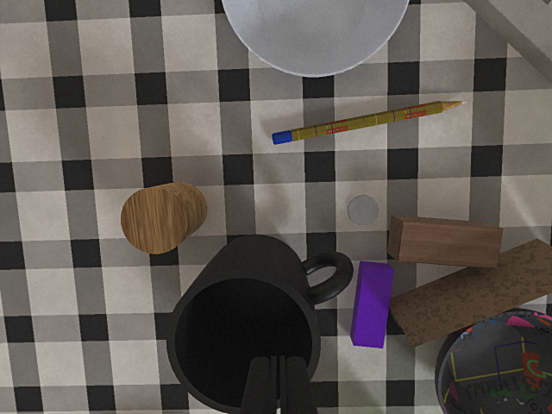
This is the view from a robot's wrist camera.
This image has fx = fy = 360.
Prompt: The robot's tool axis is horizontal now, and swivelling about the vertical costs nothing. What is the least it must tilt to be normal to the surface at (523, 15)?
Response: 90 degrees

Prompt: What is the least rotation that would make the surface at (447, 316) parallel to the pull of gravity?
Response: 13 degrees

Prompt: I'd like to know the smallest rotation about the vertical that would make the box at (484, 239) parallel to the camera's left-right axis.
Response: 4 degrees

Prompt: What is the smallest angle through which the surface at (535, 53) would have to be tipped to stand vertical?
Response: 0 degrees

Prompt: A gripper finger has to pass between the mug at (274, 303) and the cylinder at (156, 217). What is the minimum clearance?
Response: 2.1 cm

